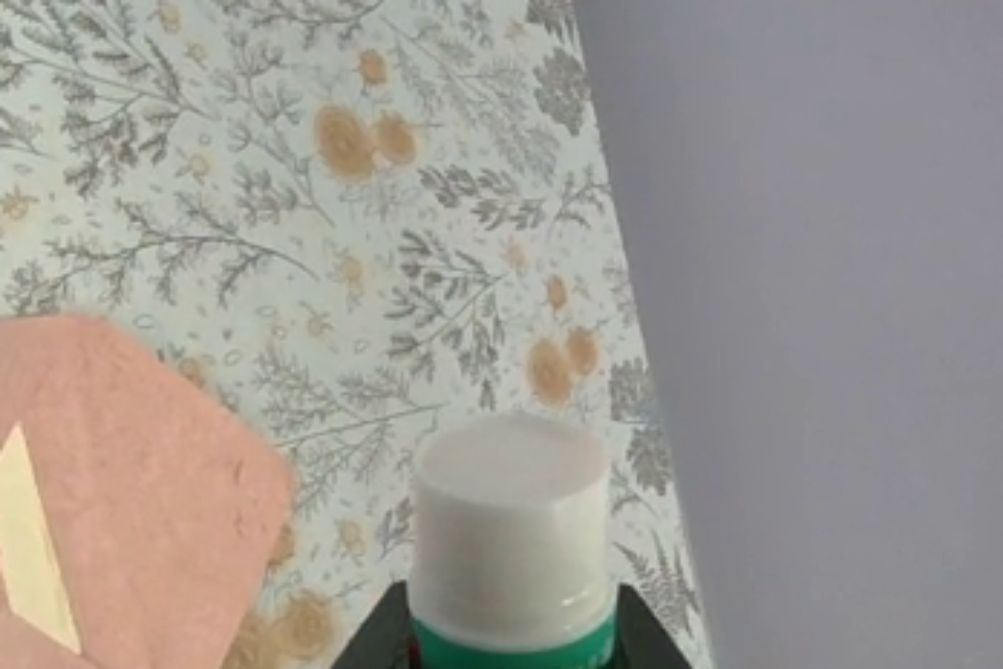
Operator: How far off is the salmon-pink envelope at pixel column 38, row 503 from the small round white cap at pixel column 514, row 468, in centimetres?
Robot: The distance is about 39.2 cm.
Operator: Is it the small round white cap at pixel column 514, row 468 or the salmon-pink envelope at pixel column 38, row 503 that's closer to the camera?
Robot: The small round white cap is in front.
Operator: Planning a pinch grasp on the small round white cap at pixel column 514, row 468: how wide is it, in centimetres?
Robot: Roughly 1.6 cm.
